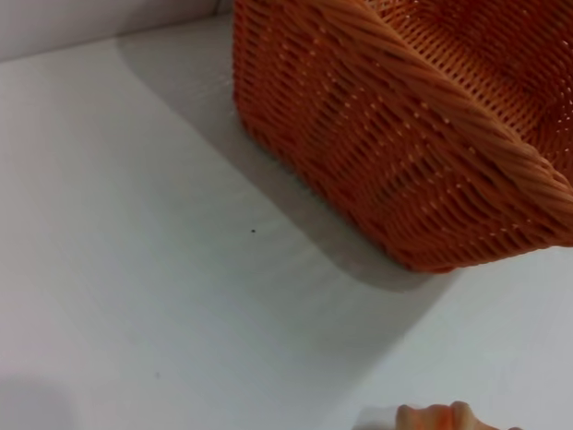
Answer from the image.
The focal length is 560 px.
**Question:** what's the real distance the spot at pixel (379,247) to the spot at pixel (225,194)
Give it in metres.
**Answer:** 0.075 m

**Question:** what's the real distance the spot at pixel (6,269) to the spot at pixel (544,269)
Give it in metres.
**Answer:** 0.264 m

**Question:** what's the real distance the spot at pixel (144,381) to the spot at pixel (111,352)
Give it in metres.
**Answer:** 0.015 m

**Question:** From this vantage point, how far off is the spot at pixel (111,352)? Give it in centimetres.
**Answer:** 18.6 cm

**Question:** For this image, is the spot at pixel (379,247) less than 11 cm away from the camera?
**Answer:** no

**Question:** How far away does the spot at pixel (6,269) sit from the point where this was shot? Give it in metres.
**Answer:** 0.189 m

